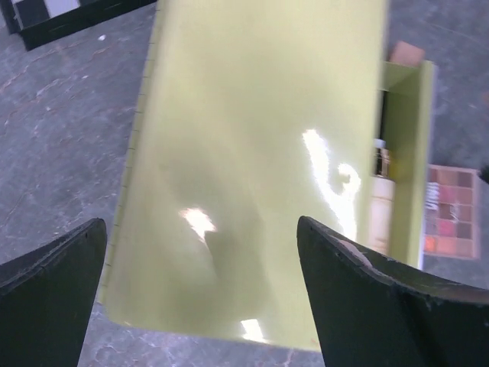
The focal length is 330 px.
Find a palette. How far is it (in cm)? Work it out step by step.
Location: (452, 185)
Edge pixels: (451, 256), (453, 167)
Size in the image = sqrt((453 - 451)**2 + (256 - 167)**2) = 89 px
Physical size ~ 10.0 cm
Distance = focal length * physical size / size in the image = 330 * 10.0 / 89 = 37.1 cm
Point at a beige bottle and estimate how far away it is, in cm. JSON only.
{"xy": [378, 204], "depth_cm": 32.2}
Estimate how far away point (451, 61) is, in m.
0.397
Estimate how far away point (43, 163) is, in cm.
39.4
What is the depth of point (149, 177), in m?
0.192
